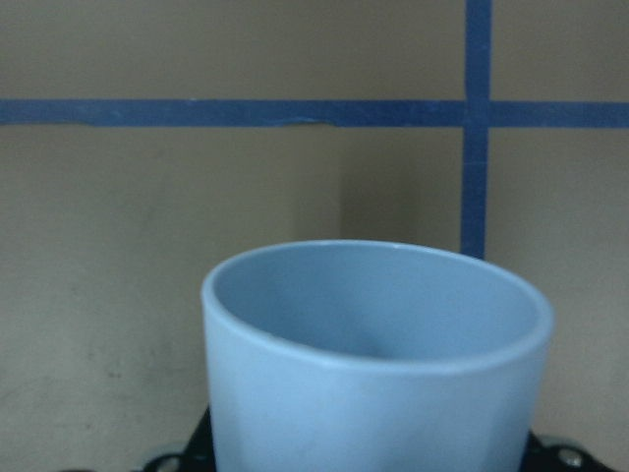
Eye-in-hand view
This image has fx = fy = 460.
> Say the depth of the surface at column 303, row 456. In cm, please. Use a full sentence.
The distance between the lens and the surface at column 303, row 456 is 9.4cm.
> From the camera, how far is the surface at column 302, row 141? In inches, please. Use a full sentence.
Measured from the camera, the surface at column 302, row 141 is 6.7in away.
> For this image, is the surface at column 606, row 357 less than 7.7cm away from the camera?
No.
